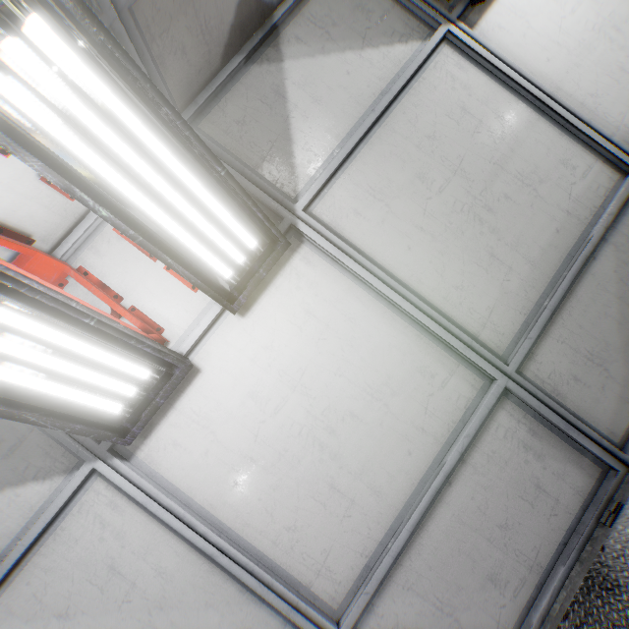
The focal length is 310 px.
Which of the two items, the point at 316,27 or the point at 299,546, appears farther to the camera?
the point at 316,27

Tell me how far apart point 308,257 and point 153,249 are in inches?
39.5

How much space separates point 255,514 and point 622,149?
3811 millimetres

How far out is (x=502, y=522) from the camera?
2.14 metres

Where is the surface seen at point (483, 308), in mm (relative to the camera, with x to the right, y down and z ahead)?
(1226, -46, 2287)

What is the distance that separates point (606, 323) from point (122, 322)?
330 centimetres

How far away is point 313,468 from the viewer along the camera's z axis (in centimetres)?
208

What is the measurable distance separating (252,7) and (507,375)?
3.15 m

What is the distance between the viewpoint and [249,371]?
212 centimetres

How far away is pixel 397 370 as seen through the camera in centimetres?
219

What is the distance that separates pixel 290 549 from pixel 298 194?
2398 mm

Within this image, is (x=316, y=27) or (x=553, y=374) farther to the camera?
(x=316, y=27)

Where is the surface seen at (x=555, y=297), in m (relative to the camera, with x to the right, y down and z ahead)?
(1.75, -0.12, 2.28)

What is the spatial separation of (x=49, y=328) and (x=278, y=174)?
5.47 feet

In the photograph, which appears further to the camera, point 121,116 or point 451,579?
point 451,579

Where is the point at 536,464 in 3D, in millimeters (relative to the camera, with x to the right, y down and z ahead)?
(1547, 1046, 2195)

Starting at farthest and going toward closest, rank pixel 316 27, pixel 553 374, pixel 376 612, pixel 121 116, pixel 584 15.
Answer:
pixel 584 15, pixel 316 27, pixel 553 374, pixel 376 612, pixel 121 116

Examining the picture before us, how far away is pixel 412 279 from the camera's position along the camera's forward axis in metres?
2.27

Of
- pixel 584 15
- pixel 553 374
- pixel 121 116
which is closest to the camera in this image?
pixel 121 116

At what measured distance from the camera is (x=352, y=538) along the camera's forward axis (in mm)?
2057

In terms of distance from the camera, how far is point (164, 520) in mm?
1936

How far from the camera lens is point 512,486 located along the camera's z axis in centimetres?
217

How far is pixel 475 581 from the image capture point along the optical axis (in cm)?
208
